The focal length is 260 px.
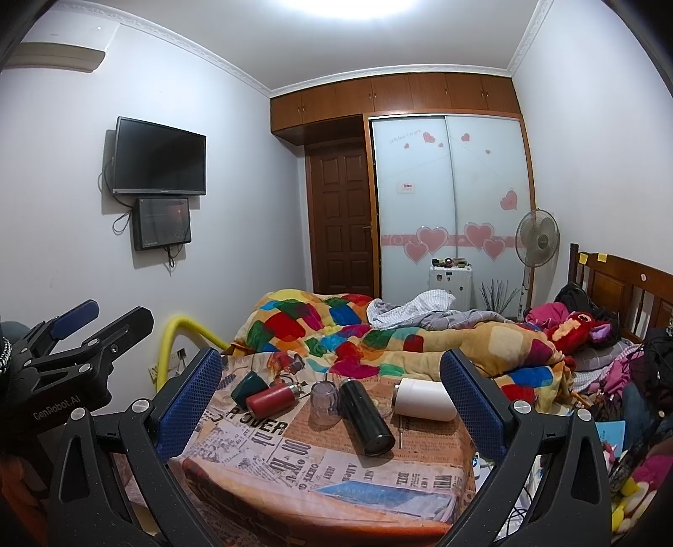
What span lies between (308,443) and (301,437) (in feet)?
0.075

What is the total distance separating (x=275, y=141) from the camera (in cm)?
258.4

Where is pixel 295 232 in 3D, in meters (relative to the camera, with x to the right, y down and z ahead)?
(-0.395, -0.559, 3.120)

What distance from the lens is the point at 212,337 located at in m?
1.658

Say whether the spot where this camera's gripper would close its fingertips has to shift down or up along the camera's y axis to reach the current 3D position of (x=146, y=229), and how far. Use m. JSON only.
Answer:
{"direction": "up", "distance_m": 0.308}

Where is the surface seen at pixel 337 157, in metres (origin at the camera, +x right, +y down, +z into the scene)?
(0.117, -1.484, 2.958)

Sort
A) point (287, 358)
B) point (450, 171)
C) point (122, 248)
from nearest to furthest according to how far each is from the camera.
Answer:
point (287, 358), point (122, 248), point (450, 171)

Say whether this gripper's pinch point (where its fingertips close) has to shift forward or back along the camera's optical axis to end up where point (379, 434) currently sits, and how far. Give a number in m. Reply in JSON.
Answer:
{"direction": "forward", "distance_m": 0.273}

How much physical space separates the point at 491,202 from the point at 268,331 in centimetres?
212.8

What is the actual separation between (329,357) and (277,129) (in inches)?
97.30

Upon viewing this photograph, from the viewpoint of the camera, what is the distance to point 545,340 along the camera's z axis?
676 mm

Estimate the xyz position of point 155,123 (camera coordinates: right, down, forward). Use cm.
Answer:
(-103.7, -93.3, 110.1)

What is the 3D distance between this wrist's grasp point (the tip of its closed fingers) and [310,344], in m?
0.969

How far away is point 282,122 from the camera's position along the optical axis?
2422 mm

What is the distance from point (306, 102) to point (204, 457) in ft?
9.558

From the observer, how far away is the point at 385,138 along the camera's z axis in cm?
216.9

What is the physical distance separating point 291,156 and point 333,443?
312.3cm

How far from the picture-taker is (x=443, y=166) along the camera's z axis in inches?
80.17

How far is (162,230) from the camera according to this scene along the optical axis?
1.282m

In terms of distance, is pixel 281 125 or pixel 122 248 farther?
pixel 281 125

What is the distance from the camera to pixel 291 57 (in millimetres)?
1688

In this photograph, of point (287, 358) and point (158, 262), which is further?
point (158, 262)

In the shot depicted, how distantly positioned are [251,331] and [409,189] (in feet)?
6.095

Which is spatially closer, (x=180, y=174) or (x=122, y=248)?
(x=122, y=248)

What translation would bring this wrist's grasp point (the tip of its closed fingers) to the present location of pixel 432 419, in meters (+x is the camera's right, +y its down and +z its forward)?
(0.218, 0.259, 0.329)

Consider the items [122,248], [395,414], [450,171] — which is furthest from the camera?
[450,171]

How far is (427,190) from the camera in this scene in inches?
84.38
